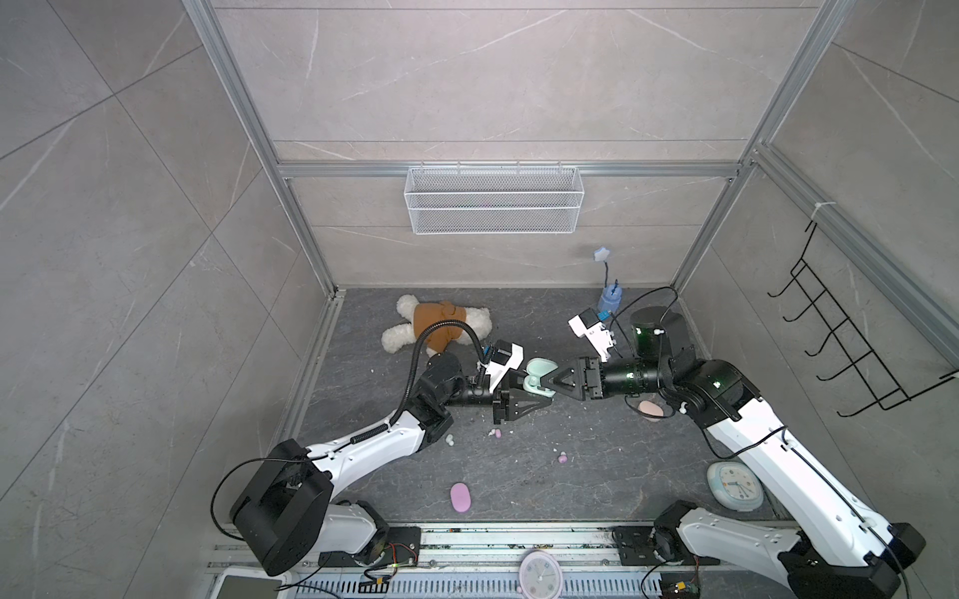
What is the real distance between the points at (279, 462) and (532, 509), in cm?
56.0
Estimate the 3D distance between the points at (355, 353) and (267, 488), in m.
0.653
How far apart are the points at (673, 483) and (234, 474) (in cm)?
85.2
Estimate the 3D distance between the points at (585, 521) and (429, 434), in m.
0.439
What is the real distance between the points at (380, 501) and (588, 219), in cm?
91.3
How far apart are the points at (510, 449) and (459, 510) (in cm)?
18.2
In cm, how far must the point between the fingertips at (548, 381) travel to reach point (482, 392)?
11.6
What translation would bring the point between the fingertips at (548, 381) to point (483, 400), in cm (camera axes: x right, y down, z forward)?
-11.3, 3.5, 0.9
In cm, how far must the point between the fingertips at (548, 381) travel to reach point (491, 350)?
12.1
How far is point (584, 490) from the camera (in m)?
0.828
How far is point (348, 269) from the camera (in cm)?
122.2
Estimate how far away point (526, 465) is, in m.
0.859
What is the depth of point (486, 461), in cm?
86.5
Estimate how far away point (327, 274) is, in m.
1.206
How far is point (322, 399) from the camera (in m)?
0.973
